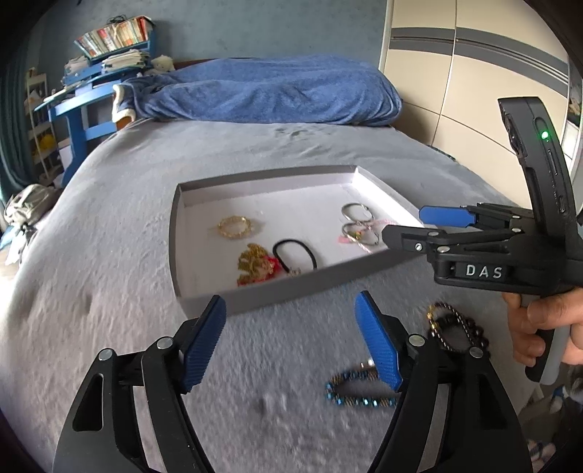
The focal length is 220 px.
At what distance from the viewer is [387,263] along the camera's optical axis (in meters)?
0.220

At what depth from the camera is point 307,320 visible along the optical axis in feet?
0.577

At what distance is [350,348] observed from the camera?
15.7 cm

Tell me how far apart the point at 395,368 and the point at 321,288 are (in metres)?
0.131

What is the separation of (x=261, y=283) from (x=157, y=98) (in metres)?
0.995

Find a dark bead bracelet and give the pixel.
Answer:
[452,328]

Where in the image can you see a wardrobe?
(473, 73)

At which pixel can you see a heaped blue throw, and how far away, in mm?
(273, 91), 818 mm

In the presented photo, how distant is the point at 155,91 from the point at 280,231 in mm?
982

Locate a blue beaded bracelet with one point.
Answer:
[361, 396]

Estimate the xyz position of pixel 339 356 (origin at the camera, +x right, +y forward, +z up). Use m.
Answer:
(0.036, 0.152, -0.088)

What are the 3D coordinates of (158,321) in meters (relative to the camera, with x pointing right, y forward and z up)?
(-0.111, 0.156, -0.068)

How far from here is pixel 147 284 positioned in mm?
183

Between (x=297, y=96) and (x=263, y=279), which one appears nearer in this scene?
(x=263, y=279)

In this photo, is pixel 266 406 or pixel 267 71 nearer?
pixel 266 406

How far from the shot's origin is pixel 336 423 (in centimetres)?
11.1

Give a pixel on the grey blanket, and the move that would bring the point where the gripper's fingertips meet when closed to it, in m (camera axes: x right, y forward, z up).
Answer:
(127, 254), offset (-0.187, 0.076, 0.019)

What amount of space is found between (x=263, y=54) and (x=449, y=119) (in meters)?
1.408

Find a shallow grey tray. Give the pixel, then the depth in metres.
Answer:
[291, 287], 0.173 metres

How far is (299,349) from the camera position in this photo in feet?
0.508

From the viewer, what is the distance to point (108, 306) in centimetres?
15.4

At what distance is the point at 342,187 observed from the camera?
36.1cm

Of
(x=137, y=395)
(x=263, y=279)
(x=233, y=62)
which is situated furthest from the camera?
(x=233, y=62)
